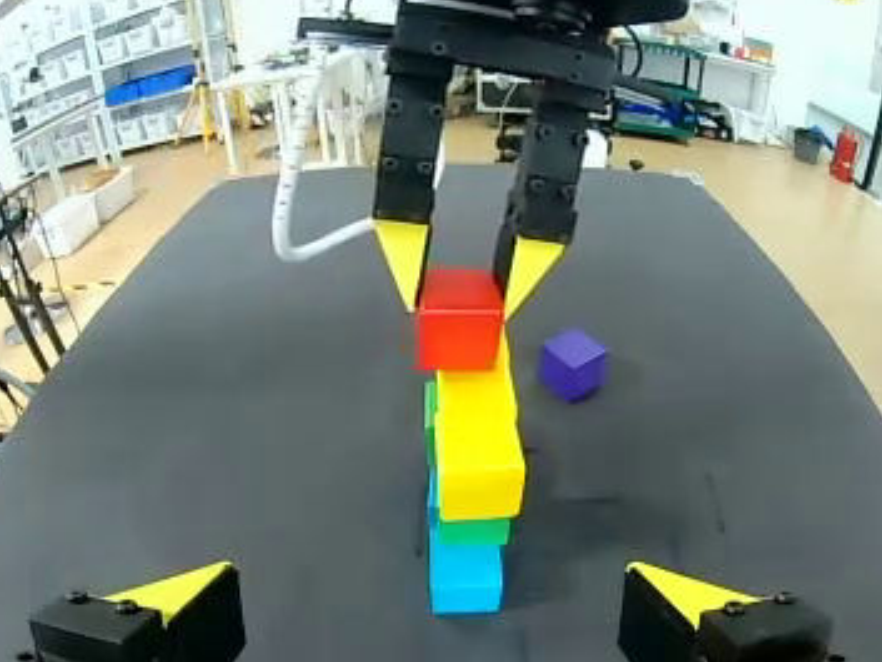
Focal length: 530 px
Operator: How wide must the gripper open to fit around the yellow cube located at (475, 448) in cm?
Robot: 2.9
Operator: I'd like to know the width of the purple cube located at (570, 355). (in cm)
Robot: 4.1
Operator: With the gripper opened to 2.1 centimetres, will the red cube located at (460, 303) fit between the fingers? Answer yes or no.
Robot: No.
Operator: Between the yellow cube located at (475, 448) and the purple cube located at (570, 355), which is nearer the lens?
Robot: yellow cube
Operator: How far does the camera sit from the red cube located at (460, 303) in cm?
Robot: 19.7
